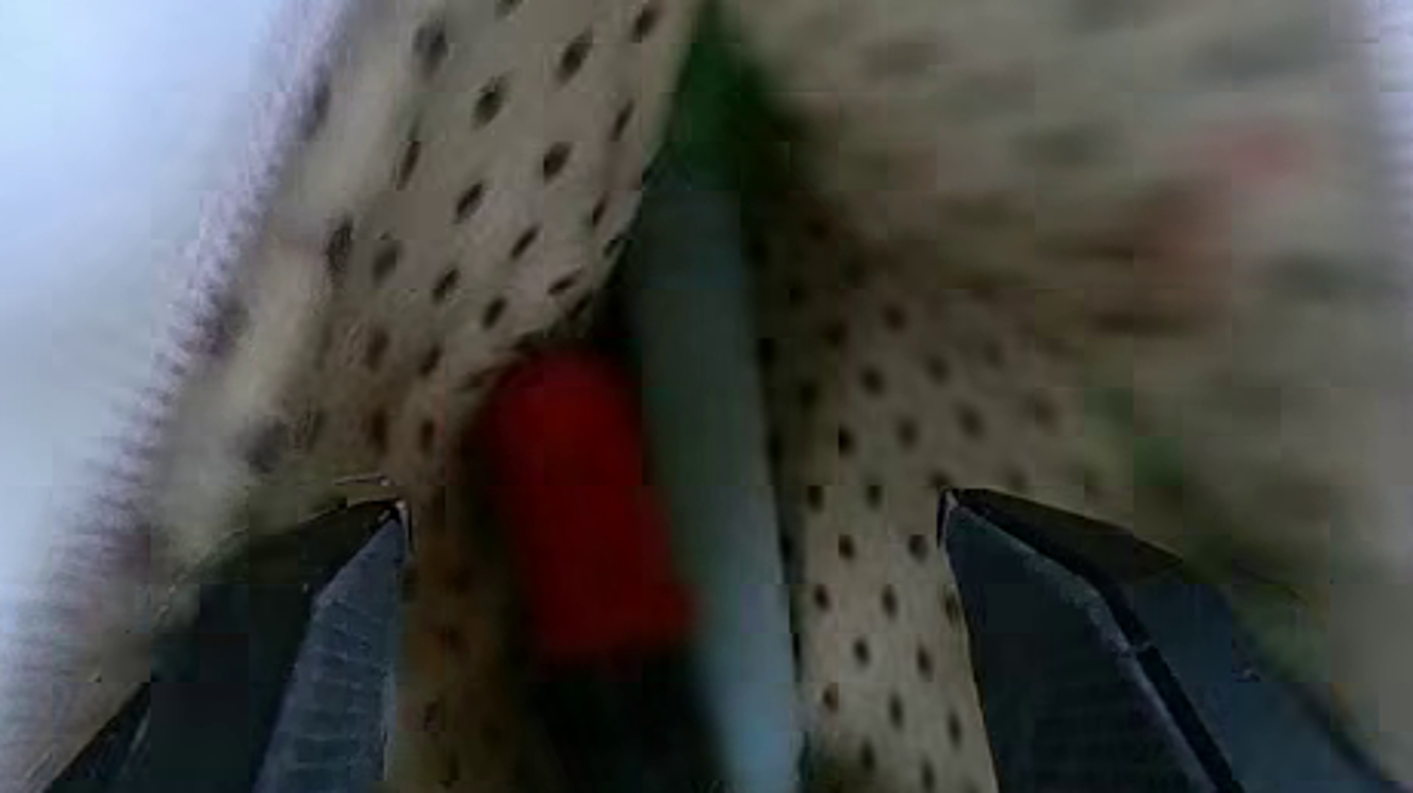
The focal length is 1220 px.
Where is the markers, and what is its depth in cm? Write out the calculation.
Position in the image: (643, 502)
Edges: (573, 789), (709, 752)
Size in the image = sqrt((709 - 573)**2 + (789 - 752)**2) = 141 px
Physical size ~ 1.8 cm
Depth = focal length * physical size / size in the image = 1220 * 1.8 / 141 = 15.6 cm
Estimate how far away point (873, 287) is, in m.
0.151
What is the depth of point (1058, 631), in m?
0.080
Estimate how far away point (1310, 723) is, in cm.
6.6
